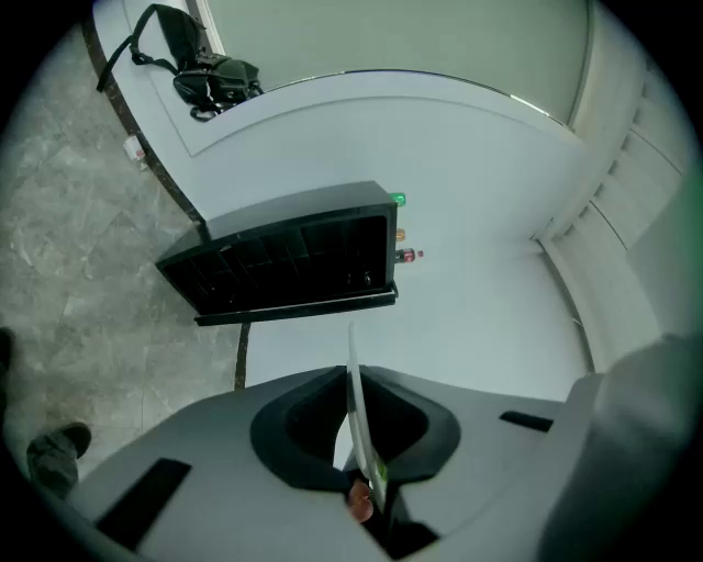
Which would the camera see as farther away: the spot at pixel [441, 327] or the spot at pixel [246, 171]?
spot at pixel [441, 327]

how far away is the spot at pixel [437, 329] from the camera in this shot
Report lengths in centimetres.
86.1

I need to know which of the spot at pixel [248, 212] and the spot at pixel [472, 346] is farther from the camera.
spot at pixel [472, 346]

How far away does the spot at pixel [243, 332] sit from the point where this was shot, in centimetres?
104.0

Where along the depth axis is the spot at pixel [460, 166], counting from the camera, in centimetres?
59.4

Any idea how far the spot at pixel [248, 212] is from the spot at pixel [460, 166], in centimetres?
96.7

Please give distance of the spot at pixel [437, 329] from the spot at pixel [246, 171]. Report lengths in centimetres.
123.5

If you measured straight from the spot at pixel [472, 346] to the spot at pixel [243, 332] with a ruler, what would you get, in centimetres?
148.8

